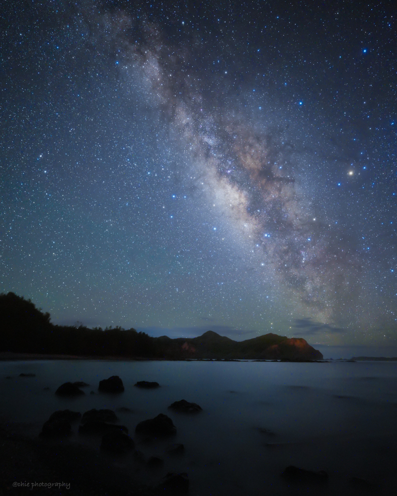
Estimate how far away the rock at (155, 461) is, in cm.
536.3
